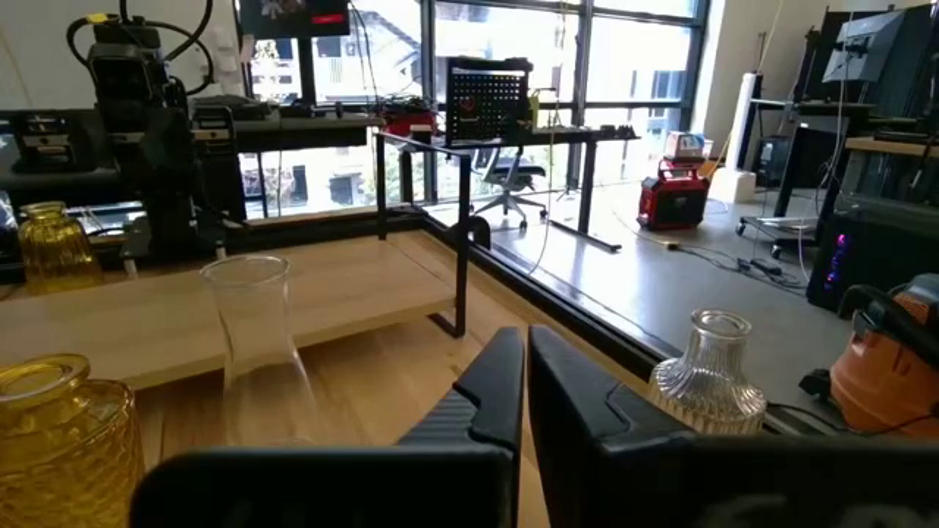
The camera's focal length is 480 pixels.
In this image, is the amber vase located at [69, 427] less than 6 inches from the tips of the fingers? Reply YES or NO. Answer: NO
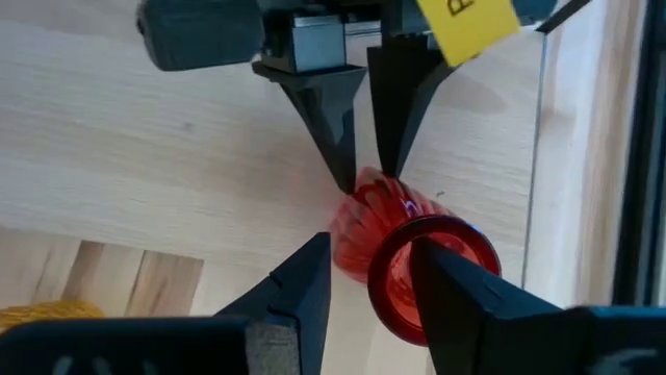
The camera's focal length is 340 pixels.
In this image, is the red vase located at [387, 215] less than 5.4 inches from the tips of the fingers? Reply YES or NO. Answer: YES
